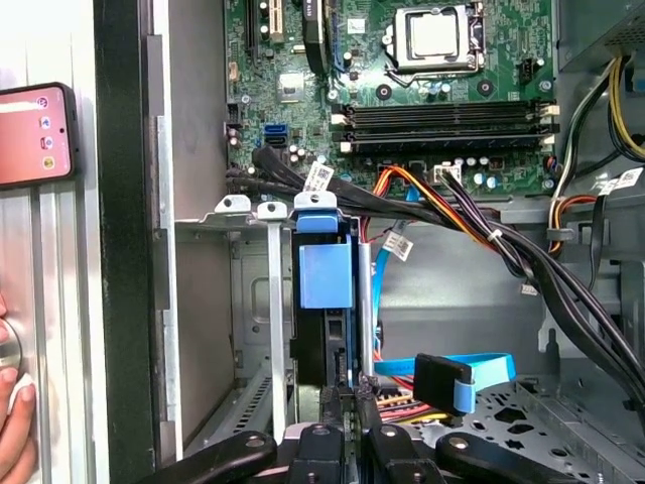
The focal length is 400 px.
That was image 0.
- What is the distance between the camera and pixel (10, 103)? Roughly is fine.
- 32 cm
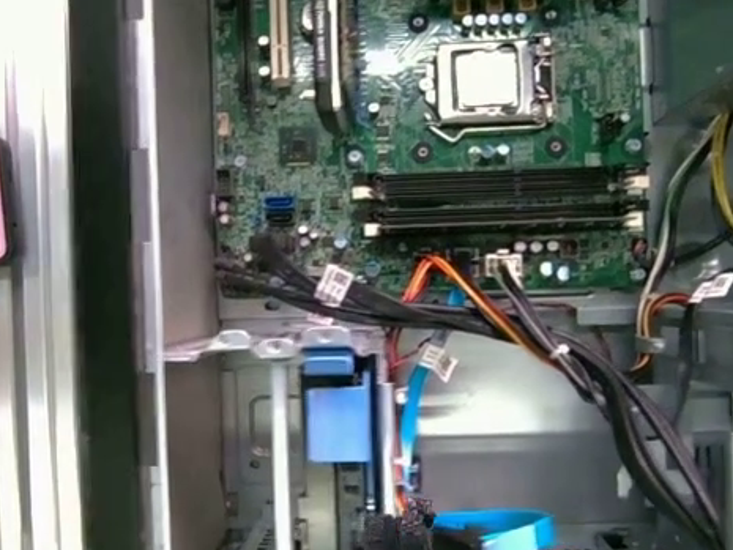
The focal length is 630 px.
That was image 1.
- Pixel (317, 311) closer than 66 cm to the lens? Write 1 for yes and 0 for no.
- 1
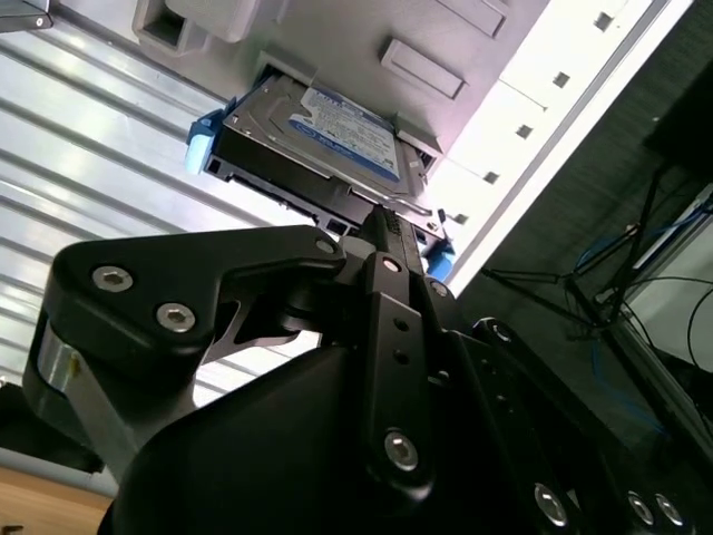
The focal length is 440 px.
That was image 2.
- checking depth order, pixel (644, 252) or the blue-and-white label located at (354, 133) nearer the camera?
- the blue-and-white label located at (354, 133)
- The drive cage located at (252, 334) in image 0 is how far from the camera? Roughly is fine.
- 32 cm
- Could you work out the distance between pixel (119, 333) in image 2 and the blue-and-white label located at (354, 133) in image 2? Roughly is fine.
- 19 cm
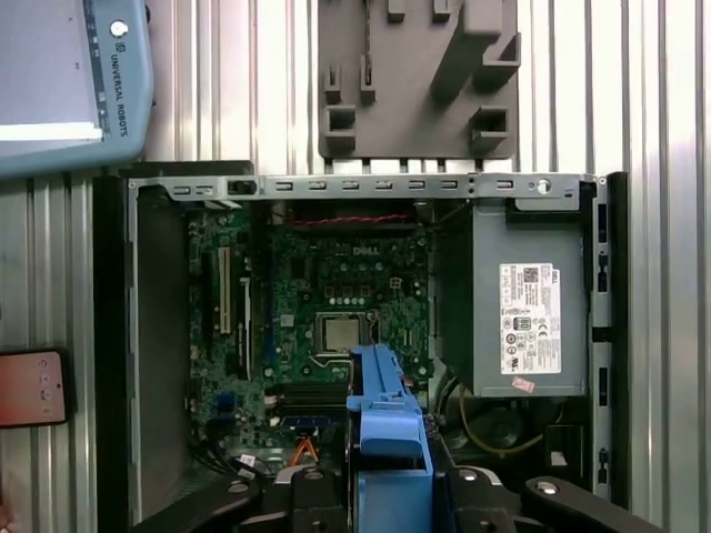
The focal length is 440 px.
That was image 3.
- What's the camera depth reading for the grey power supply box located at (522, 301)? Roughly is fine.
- 31 cm
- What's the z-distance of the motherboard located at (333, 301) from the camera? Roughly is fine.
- 44 cm
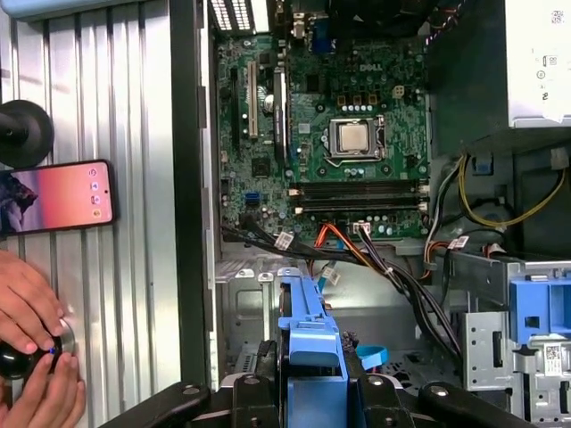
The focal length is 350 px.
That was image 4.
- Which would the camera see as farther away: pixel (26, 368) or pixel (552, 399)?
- pixel (26, 368)
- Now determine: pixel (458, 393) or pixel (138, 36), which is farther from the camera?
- pixel (138, 36)
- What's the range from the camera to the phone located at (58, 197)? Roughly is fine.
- 42 cm
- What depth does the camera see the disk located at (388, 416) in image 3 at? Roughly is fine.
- 13 cm
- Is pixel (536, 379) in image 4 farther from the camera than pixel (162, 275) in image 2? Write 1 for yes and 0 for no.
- 1
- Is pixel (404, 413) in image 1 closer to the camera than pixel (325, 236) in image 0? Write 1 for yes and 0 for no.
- 0
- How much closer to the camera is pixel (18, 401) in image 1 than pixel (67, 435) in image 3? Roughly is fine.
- 8 cm
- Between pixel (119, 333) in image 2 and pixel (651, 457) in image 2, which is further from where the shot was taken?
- pixel (651, 457) in image 2
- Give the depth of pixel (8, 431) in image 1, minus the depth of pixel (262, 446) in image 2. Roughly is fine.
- 32 cm
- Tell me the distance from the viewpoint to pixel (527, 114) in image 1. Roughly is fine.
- 35 cm
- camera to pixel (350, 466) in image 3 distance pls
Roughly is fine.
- 13 cm
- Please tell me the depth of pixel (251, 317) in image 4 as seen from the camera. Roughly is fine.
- 43 cm
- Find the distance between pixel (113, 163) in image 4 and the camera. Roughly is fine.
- 43 cm
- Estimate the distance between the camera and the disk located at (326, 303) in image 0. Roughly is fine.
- 16 cm
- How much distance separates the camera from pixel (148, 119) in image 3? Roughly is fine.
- 43 cm
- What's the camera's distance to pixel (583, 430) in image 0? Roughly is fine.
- 23 cm
